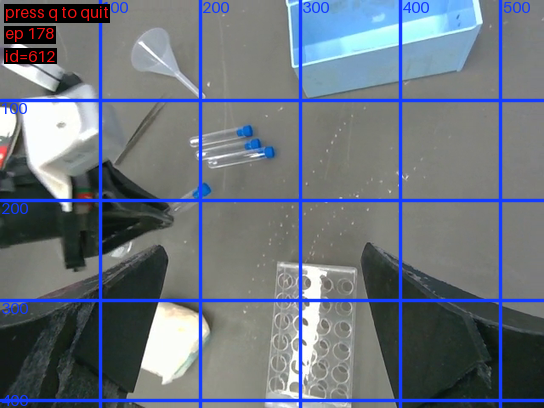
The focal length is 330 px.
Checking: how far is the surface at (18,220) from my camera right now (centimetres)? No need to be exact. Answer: Roughly 23 cm from the viewpoint.
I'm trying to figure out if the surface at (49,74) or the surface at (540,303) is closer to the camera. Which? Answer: The surface at (49,74), I think.
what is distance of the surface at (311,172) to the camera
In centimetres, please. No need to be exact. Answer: Its depth is about 37 cm.
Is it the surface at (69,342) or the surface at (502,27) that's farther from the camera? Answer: The surface at (502,27) is the farther one.
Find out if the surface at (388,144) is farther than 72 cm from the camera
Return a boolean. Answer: false
